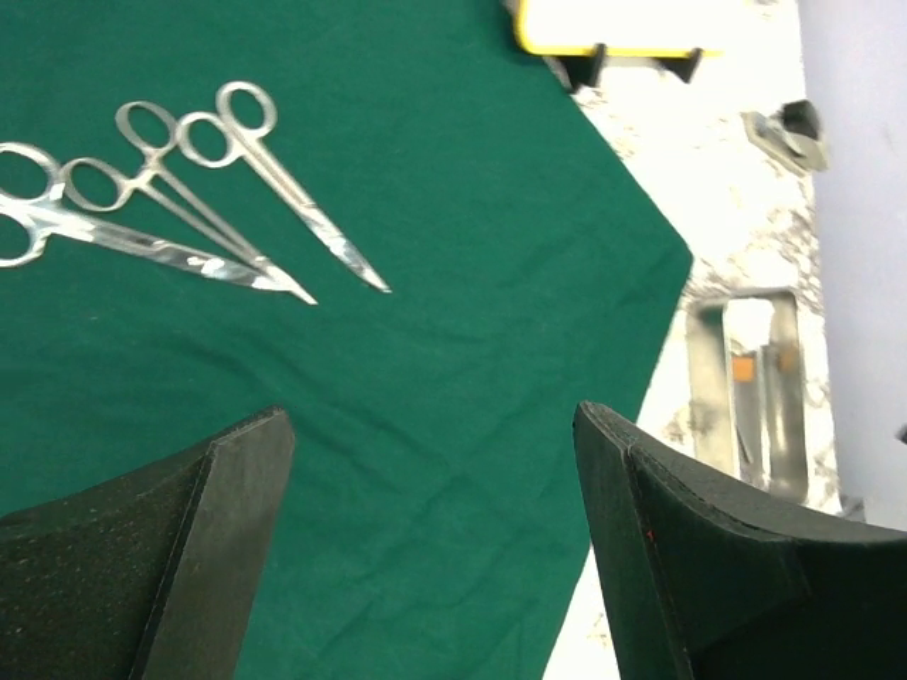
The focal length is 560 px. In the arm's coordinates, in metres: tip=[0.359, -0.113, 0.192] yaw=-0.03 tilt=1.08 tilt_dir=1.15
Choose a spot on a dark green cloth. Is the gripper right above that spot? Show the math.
Dark green cloth: at (432, 537)
Spot straight below the gripper: (248, 405)
Error right in the image ≈ 0.117 m
Error up in the image ≈ -0.086 m
Image right, in the arm's axes = (cos(yaw), sin(yaw)) = (cos(-0.03), sin(-0.03)) = (1.000, -0.030)
Image up, in the arm's axes = (-sin(yaw), cos(yaw)) = (0.030, 1.000)
Move = error right · image right + error up · image up = 0.117 · (1.000, -0.030) + (-0.086) · (0.030, 1.000) = (0.114, -0.090) m
Goal = tip + move = (0.359, -0.113) + (0.114, -0.090) = (0.473, -0.203) m
Distance to move = √(0.114² + (-0.090)²) = 0.145 m
Lined up (within 0.02 m)? 0.145 ≥ 0.02, so no
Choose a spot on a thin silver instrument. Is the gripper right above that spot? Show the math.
Thin silver instrument: at (244, 140)
Spot straight below the gripper: (248, 405)
Error right in the image ≈ -0.008 m
Error up in the image ≈ 0.139 m
Image right, in the arm's axes = (cos(yaw), sin(yaw)) = (cos(-0.03), sin(-0.03)) = (1.000, -0.030)
Image up, in the arm's axes = (-sin(yaw), cos(yaw)) = (0.030, 1.000)
Move = error right · image right + error up · image up = -0.008 · (1.000, -0.030) + 0.139 · (0.030, 1.000) = (-0.004, 0.139) m
Goal = tip + move = (0.359, -0.113) + (-0.004, 0.139) = (0.355, 0.026) m
Distance to move = √((-0.004)² + 0.139²) = 0.139 m
Lined up (within 0.02 m)? 0.139 ≥ 0.02, so no
